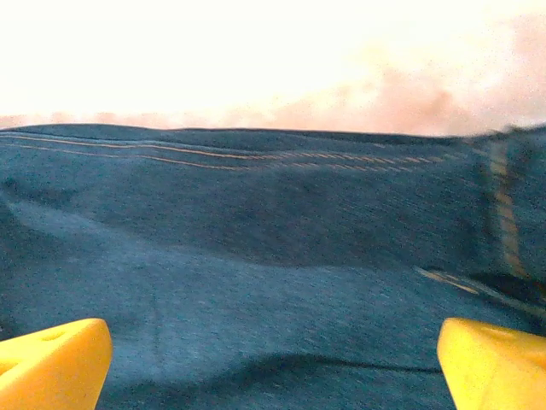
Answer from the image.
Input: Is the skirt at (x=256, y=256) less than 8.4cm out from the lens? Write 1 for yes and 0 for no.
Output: 0
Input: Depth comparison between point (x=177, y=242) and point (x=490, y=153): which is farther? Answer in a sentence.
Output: In this photo, of point (x=177, y=242) and point (x=490, y=153), the more distant one is point (x=177, y=242).
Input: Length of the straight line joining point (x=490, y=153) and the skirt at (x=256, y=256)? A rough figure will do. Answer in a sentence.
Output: As the crow flies, point (x=490, y=153) to the skirt at (x=256, y=256) is 11cm.
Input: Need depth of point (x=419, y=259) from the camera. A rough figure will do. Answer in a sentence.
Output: The camera is separated from point (x=419, y=259) by 13cm.
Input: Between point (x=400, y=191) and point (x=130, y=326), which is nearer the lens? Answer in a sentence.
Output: Out of point (x=130, y=326) and point (x=400, y=191), closest to the camera is point (x=400, y=191).
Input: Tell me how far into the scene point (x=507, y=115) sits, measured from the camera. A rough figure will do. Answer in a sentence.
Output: From where the picture was taken, point (x=507, y=115) is about 12cm away.
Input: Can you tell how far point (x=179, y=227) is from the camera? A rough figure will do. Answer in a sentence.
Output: From the lens, point (x=179, y=227) is about 19cm away.
